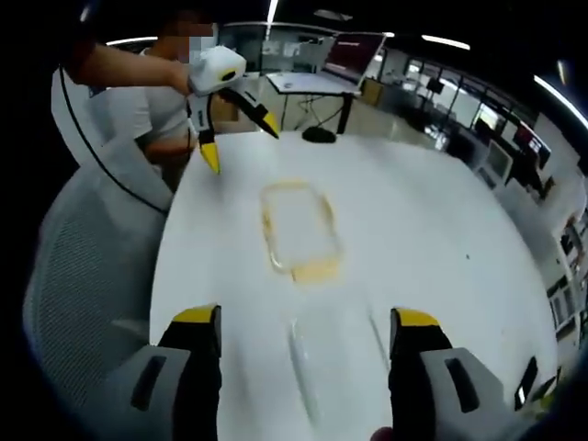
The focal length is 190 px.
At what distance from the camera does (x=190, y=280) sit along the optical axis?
225 mm

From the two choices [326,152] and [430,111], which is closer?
[326,152]

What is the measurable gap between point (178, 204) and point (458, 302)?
542mm

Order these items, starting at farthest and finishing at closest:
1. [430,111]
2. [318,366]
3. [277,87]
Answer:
[430,111] > [277,87] > [318,366]

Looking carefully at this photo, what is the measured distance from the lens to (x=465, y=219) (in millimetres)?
401

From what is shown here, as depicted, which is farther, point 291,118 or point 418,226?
point 291,118

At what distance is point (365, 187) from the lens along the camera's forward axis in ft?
1.32

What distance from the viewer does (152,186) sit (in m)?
0.26

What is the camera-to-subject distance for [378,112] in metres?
3.72

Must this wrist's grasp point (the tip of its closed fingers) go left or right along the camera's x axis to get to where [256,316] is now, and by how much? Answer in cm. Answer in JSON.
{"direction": "left", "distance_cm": 6.5}

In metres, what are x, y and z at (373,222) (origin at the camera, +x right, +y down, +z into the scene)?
(0.131, -0.002, 0.337)

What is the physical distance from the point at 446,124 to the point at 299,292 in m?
5.03

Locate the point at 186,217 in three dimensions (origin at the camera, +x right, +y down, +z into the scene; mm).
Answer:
(-196, -11, 292)

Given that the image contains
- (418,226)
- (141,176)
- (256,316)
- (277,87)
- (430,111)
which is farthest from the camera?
(430,111)

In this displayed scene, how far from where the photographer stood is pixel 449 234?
1.144 ft

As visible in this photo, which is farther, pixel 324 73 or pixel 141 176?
pixel 324 73

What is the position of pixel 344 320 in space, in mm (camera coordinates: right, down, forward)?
(53, 121, 219)

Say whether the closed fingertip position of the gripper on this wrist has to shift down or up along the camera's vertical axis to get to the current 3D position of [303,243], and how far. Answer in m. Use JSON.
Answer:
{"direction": "up", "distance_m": 0.025}

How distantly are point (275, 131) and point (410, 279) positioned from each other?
0.32 m

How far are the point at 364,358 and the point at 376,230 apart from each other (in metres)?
0.21

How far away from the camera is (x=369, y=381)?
0.17 m

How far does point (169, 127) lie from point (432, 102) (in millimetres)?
5090

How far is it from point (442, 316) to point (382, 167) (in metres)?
0.40

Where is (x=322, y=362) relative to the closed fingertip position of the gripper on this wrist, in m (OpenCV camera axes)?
(0.013, 0.105, 0.054)

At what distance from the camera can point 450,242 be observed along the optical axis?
33.3 centimetres

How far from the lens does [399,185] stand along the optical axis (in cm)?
43.6

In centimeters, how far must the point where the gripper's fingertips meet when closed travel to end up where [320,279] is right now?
12.9
